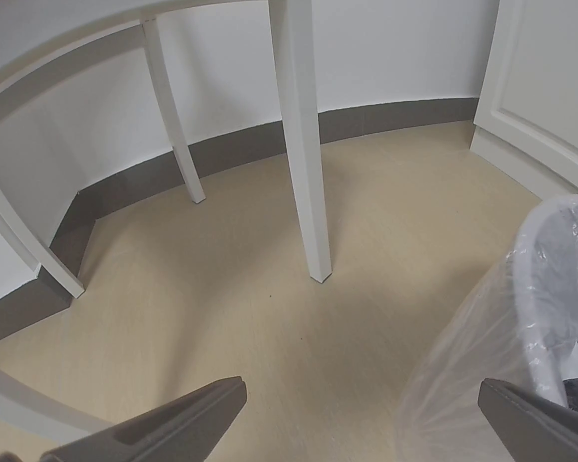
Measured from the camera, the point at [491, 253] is 36.1 centimeters away.
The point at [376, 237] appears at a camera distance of 43.7 centimeters.
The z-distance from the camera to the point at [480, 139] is 58.1 centimeters.
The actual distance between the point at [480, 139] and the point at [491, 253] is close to 41.8 centimeters.
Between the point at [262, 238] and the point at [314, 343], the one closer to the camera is the point at [314, 343].
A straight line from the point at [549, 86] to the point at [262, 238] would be 68.1 centimeters long.
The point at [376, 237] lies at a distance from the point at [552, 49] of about 55.8 centimeters.
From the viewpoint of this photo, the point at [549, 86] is 32.5 centimeters away.
